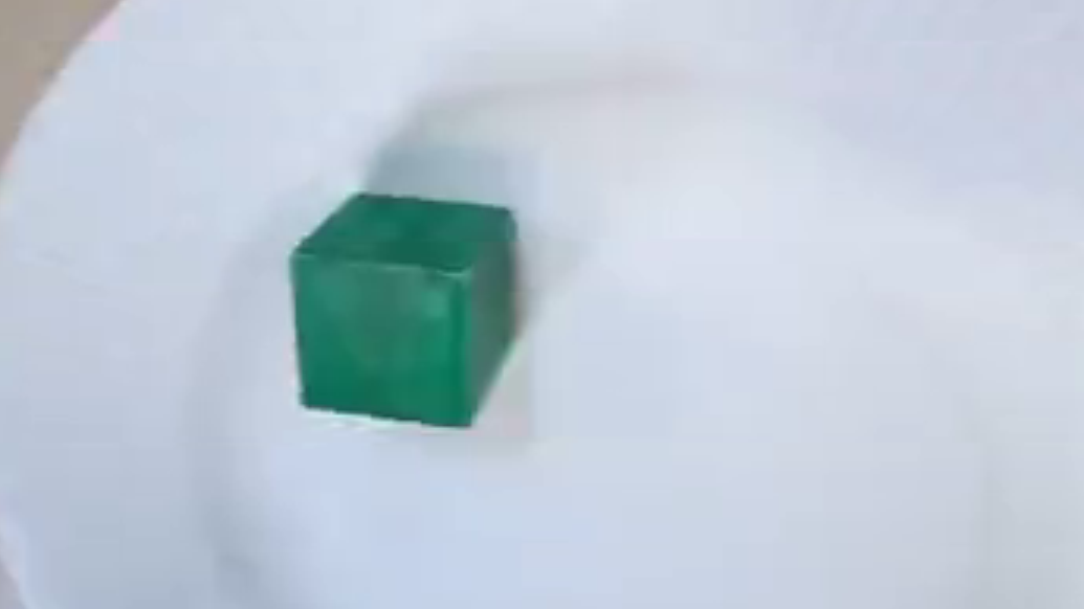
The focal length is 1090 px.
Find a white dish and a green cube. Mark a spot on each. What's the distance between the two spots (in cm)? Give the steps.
White dish: at (1000, 205), depth: about 13.3 cm
Green cube: at (403, 306), depth: about 12.2 cm
Offset in the image plane: about 7.2 cm
Depth offset = 13.3 - 12.2 = 1.1 cm
Distance = sqrt(offset in the image plane^2 + depth offset^2) = sqrt(7.2^2 + 1.1^2) = 7.3 cm
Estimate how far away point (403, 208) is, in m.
0.138
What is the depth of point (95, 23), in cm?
14.2
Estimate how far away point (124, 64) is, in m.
0.135
